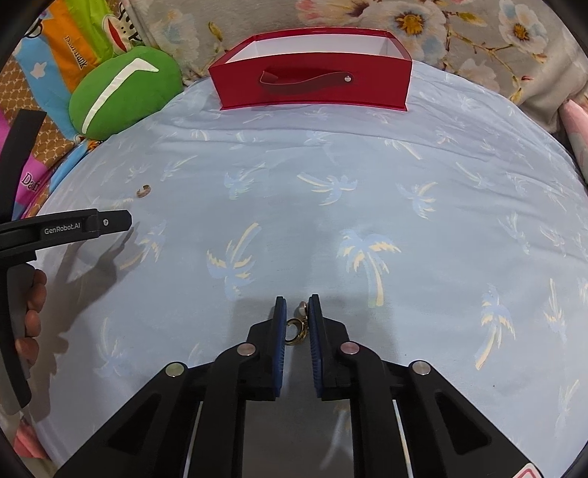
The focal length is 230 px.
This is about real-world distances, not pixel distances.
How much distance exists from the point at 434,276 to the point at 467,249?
1.69 inches

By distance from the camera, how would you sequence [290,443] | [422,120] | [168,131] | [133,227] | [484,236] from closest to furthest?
[290,443] < [484,236] < [133,227] < [422,120] < [168,131]

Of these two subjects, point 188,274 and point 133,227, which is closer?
point 188,274

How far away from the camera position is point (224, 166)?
227mm

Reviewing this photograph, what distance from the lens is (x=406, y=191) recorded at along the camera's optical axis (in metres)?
0.179

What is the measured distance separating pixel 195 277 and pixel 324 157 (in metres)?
0.161

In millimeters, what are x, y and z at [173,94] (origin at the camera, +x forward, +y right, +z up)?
(516, -350, 423)

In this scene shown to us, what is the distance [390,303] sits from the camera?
0.398 ft

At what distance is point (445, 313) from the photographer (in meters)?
0.111

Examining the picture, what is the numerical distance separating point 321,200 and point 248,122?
0.663ft

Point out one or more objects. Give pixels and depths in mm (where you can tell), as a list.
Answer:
- rounded green plush cushion (124, 93)
- grey floral blanket (466, 40)
- glossy red rectangular cardboard box (315, 81): 282 mm
- dangling bead charm (297, 325): 120 mm

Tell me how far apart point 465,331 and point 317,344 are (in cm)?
9.5

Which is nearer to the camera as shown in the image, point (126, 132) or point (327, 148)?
point (327, 148)

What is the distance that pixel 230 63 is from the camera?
0.933 ft

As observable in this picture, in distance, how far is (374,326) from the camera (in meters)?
0.114

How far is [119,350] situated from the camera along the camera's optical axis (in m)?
0.113

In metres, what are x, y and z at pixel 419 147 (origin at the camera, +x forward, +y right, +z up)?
(0.225, 0.143, 0.107)

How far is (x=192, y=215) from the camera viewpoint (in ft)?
0.606
